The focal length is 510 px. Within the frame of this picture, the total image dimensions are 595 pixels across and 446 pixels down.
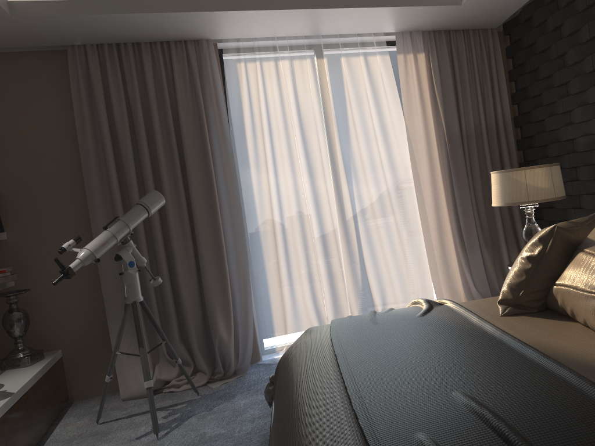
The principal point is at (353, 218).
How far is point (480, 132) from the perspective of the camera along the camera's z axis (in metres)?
4.51

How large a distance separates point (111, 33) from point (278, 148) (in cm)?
137

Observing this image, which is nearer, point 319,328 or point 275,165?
point 319,328

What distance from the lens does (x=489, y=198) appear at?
4.49m

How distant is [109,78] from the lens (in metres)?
3.61

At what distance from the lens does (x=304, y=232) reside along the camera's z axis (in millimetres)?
4039

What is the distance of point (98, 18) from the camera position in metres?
3.17

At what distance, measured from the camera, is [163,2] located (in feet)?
10.6

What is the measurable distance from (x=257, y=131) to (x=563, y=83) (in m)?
2.27

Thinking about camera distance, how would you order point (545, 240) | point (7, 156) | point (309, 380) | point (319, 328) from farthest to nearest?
point (7, 156) > point (319, 328) > point (545, 240) > point (309, 380)

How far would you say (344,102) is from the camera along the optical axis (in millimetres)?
4141

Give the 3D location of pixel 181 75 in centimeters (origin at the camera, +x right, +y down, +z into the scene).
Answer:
(-127, -106, 378)

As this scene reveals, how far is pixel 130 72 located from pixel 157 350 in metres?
2.01

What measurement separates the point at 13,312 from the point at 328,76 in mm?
2793

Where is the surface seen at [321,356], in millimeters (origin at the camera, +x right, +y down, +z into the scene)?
(-131, 554, 2045)

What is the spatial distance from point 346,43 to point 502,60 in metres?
1.49

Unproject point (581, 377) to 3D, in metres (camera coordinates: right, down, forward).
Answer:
(0.60, 0.42, 1.35)

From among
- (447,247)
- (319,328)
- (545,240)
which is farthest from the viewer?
(447,247)

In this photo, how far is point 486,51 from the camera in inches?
179

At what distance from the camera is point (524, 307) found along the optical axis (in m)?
2.16

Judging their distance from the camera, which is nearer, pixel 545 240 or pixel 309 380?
pixel 309 380

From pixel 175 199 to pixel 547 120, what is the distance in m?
2.84

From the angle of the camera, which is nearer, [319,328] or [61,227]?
[319,328]
